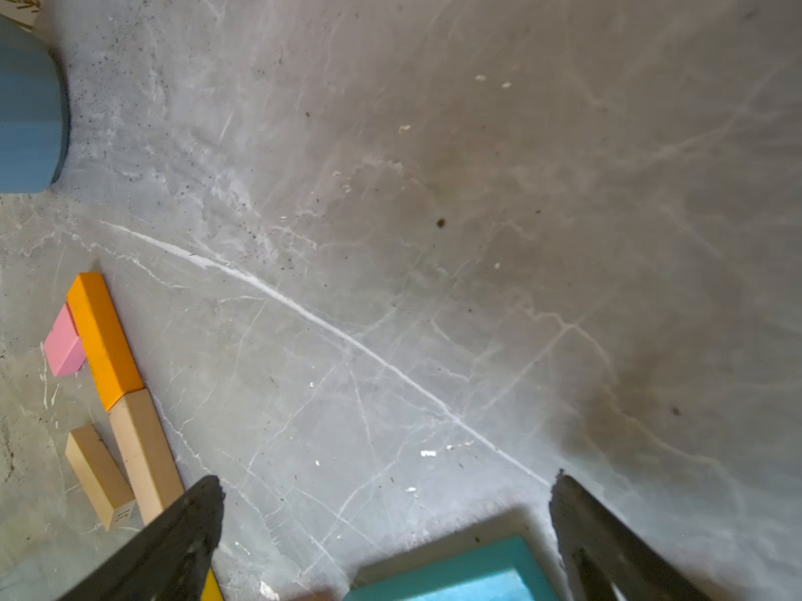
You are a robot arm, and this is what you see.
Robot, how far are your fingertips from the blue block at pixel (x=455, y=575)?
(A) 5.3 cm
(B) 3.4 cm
(A)
